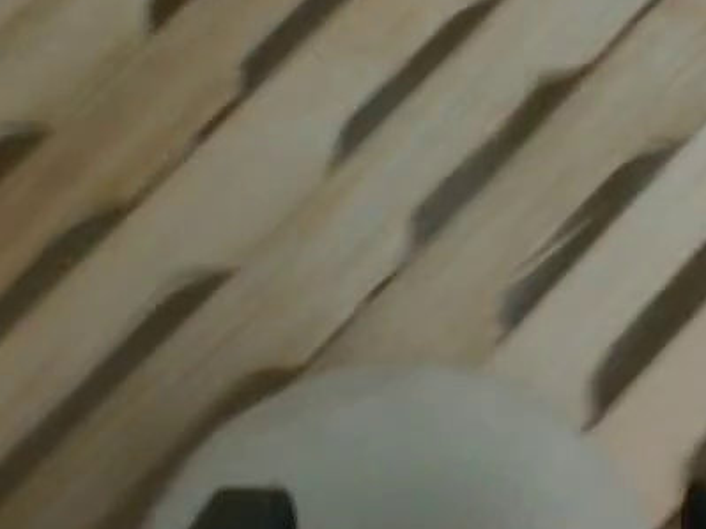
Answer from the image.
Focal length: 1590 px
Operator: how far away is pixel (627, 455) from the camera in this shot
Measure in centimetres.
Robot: Relative to the camera, pixel (627, 455) sits at a depth of 18.2cm.
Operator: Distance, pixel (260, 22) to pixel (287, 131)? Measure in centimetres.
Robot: The 3D distance between pixel (260, 22) and pixel (287, 131) comes to 1.5cm.
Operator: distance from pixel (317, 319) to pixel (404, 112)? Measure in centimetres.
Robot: distance from pixel (317, 319) to pixel (404, 112) is roughly 2.8cm
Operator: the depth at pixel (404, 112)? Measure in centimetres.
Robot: Along the camera's viewing axis, pixel (404, 112) is 19.5cm out.
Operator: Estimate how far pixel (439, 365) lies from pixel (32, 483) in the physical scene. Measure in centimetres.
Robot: The Euclidean distance from pixel (32, 483) to pixel (439, 365) measures 4.9cm.
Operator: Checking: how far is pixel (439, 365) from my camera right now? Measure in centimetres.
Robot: The depth at pixel (439, 365) is 18.6cm.
